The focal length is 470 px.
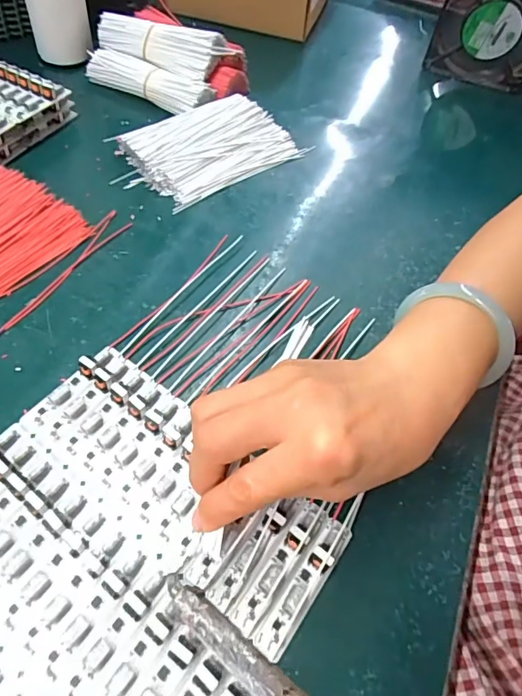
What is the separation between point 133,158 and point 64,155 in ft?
0.209

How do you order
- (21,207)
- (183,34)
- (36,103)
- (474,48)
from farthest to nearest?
(474,48) > (183,34) > (36,103) > (21,207)

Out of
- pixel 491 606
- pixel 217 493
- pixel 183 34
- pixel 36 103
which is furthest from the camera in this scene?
pixel 183 34

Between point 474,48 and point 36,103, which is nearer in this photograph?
point 36,103

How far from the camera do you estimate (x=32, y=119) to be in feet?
1.377

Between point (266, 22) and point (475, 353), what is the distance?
0.567 m

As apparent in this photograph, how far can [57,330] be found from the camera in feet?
1.070

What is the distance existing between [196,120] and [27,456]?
0.347 meters

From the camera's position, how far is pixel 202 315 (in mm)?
345

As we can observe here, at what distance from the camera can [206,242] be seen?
392 mm

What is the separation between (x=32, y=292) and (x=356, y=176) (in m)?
0.312

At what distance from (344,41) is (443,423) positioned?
1.918 feet

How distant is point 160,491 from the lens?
0.887ft

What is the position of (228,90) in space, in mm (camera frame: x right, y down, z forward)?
(-37, -280, 493)

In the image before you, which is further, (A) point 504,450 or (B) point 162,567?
(A) point 504,450

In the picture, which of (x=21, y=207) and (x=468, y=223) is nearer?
(x=21, y=207)

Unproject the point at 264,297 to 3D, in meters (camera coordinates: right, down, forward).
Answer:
(0.002, -0.040, 0.361)

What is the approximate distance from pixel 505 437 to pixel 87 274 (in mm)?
341

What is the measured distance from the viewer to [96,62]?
479 millimetres

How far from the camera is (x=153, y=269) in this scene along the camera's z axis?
36.7 cm

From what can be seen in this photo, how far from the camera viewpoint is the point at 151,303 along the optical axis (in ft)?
1.145

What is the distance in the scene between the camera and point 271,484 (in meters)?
0.214

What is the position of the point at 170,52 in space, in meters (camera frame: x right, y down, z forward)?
(-0.097, -0.317, 0.478)
